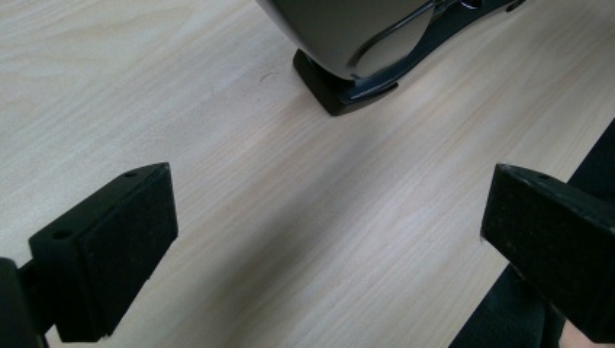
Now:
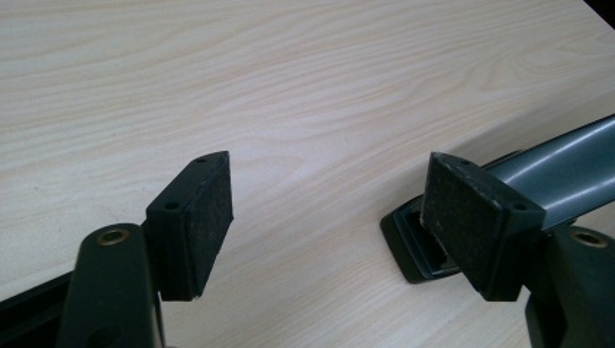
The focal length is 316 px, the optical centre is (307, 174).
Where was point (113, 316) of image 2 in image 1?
on the gripper
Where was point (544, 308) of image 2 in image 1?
on the gripper
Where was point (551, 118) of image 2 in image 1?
out of view
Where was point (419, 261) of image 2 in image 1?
[337, 88]
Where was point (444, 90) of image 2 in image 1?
out of view
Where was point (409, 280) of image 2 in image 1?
[332, 113]
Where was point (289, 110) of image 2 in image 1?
out of view
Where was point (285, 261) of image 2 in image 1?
[192, 119]
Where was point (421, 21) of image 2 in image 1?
out of view
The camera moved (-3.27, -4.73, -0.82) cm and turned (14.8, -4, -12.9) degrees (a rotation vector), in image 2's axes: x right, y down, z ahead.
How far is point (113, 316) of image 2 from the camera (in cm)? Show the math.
Same point in image 1: it moves with the camera, so can't triangulate
Depth by eye ~ 5.1 cm
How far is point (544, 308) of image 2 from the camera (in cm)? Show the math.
Same point in image 1: it moves with the camera, so can't triangulate
Depth by eye ~ 6.4 cm
